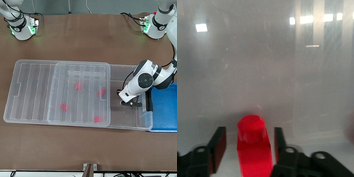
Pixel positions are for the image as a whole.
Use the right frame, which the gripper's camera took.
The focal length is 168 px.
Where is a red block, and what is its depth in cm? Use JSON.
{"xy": [253, 147], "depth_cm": 14.9}
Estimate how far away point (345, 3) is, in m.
0.154
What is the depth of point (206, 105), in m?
0.168
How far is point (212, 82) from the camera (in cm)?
16.3
